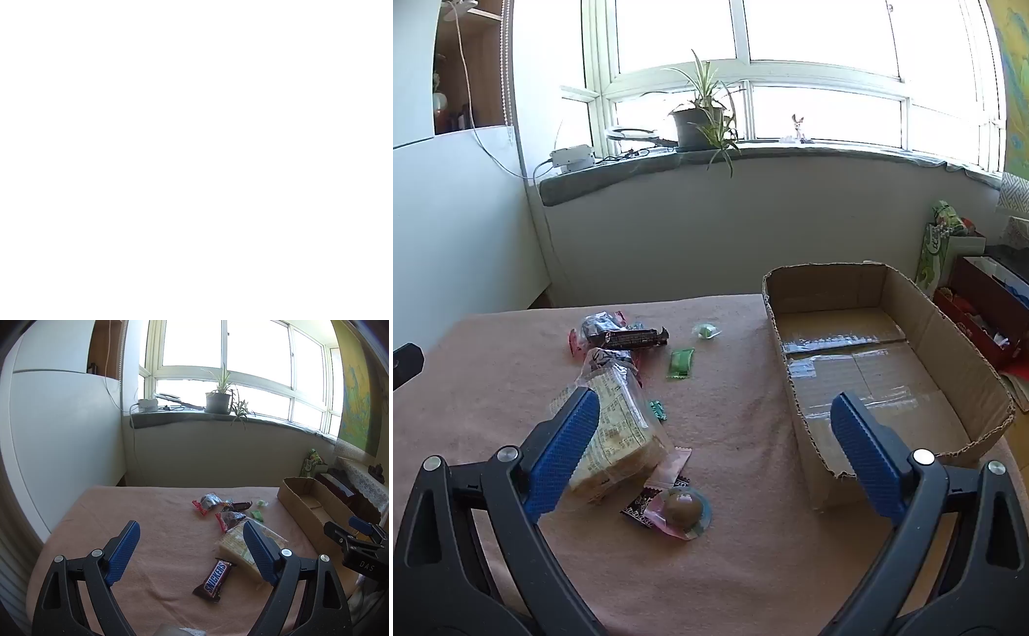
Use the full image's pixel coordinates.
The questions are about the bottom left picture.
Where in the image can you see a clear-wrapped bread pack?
(237,547)

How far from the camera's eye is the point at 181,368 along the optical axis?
1.145 m

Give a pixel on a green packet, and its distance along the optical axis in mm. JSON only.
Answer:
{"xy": [257, 515], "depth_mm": 332}

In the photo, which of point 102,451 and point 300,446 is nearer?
point 102,451

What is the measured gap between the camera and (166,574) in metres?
0.206

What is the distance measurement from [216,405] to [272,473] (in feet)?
1.849

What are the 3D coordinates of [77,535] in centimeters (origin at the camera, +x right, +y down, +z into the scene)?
(-25.8, 12.2, 24.6)

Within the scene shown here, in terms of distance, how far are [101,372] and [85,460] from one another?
0.455m

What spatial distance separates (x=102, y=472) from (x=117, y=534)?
380 millimetres

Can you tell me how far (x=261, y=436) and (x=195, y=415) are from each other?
390 mm

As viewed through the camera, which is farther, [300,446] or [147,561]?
[300,446]

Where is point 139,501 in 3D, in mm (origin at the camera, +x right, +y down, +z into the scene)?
(-137, 53, 375)

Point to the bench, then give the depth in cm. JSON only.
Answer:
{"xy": [146, 514], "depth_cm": 33.5}

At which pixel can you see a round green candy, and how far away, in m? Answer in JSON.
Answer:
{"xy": [261, 503], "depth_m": 0.365}

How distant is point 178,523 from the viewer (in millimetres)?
319

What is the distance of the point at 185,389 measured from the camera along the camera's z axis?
128.3 centimetres

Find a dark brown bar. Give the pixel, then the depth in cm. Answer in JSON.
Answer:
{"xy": [237, 506], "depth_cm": 32.1}

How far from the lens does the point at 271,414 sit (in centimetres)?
141.0

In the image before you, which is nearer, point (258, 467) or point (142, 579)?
point (142, 579)

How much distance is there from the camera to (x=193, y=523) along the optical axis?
319mm

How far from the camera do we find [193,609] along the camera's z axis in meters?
0.156

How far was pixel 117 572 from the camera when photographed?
0.215 feet

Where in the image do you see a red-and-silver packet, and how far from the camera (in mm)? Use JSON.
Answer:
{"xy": [208, 503], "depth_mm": 344}
